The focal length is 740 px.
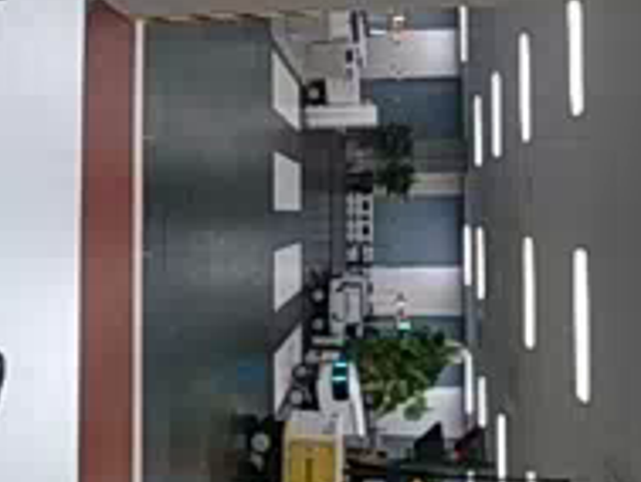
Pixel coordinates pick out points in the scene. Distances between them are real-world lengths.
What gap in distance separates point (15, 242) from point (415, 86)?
1147.4cm

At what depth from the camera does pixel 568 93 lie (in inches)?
265.40

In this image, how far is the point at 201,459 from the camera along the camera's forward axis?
440.3cm

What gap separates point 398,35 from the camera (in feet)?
36.150

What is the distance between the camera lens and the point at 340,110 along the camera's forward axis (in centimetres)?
917.2

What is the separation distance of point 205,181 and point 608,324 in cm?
329.2

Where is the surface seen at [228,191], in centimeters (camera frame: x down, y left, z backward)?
(-34.7, 64.1, -509.2)

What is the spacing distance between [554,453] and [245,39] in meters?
5.186

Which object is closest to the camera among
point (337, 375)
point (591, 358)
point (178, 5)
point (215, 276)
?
point (178, 5)

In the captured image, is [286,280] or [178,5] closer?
[178,5]

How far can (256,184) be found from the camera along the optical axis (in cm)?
601.2

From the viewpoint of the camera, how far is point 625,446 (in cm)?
540.3

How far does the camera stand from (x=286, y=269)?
25.000ft

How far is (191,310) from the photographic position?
417.9 cm

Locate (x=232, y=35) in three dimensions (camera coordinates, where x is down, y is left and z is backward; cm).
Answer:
(-146.0, 63.0, -510.9)

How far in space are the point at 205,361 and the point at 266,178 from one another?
239.5 centimetres

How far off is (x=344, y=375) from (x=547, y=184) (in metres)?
2.867

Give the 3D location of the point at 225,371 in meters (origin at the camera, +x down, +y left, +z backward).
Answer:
(0.859, 0.639, -4.974)

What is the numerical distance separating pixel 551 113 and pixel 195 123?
4.412 metres

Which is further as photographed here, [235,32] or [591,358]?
[591,358]

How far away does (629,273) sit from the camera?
5190mm

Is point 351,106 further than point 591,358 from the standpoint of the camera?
Yes

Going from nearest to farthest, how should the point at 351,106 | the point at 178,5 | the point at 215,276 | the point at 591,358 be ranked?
the point at 178,5, the point at 215,276, the point at 591,358, the point at 351,106
